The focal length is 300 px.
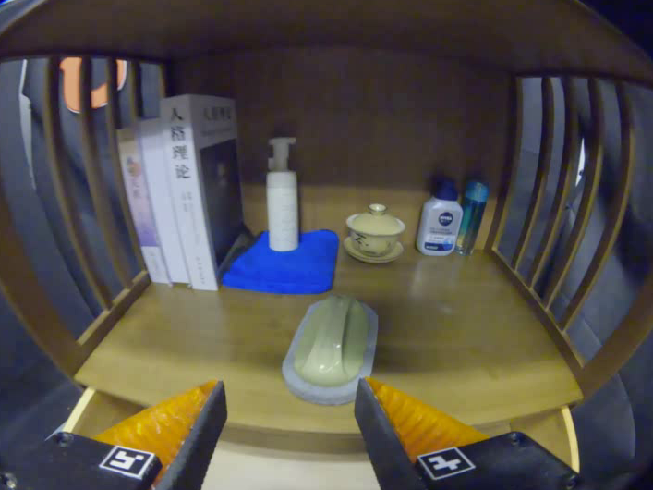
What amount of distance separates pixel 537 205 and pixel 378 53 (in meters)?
0.33

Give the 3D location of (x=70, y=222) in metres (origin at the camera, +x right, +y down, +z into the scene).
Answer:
(-0.244, -0.032, 0.206)

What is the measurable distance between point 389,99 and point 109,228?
41.8 cm

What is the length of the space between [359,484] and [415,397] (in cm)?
14.8

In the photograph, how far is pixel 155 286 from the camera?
354 millimetres

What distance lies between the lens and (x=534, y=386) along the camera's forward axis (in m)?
0.20

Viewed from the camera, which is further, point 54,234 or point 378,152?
point 54,234

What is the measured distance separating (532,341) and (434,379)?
0.15m

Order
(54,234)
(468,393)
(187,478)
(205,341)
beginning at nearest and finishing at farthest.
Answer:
1. (187,478)
2. (468,393)
3. (205,341)
4. (54,234)

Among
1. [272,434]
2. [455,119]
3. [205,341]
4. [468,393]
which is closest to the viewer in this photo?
[272,434]

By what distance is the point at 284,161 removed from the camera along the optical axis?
405 mm

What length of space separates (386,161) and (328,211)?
129mm

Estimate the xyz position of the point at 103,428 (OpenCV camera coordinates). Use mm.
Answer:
(-233, 220, 184)

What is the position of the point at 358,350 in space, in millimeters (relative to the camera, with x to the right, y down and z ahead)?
(27, 96, 222)

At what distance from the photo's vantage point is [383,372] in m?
0.24

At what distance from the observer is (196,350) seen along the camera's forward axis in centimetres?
25.3

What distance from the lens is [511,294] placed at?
1.157 feet

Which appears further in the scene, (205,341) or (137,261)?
(137,261)

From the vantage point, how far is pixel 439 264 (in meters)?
0.43

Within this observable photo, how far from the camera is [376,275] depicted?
1.305ft

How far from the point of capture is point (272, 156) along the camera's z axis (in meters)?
0.42

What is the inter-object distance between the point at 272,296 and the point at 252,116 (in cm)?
30.0

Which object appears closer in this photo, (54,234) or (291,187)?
(291,187)
